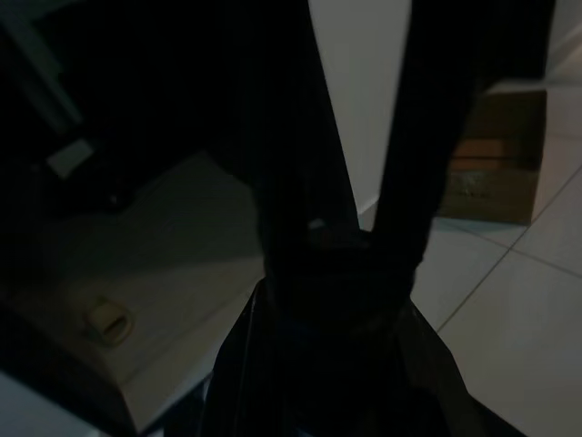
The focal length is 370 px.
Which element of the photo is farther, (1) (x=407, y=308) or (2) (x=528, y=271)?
(2) (x=528, y=271)

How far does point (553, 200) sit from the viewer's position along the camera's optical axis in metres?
1.009

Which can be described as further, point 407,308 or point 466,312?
point 466,312

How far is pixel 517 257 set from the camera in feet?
2.999

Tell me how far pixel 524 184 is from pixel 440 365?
39.17 inches

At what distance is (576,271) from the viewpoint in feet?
2.777

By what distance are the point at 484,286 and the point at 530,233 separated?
0.212 meters

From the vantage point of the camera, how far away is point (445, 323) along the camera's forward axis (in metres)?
0.853

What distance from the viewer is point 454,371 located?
0.240 ft

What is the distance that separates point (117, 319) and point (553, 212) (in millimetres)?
1281

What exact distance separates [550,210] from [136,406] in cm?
119.4

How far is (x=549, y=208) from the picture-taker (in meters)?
0.992

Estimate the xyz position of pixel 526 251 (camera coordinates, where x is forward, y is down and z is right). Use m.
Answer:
(0.919, 0.087, 0.591)

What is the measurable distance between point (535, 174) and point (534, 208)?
18.5 cm

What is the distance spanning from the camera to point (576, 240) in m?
0.899

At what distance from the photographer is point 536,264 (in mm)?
886

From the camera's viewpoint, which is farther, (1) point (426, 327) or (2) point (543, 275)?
(2) point (543, 275)

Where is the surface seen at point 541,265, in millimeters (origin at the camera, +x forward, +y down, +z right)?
(882, 116, 605)

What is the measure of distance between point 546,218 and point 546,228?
0.034 metres

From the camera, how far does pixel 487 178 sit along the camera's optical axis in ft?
3.051

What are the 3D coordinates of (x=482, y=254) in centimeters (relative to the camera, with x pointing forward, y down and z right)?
(95.1, 9.7, 49.7)
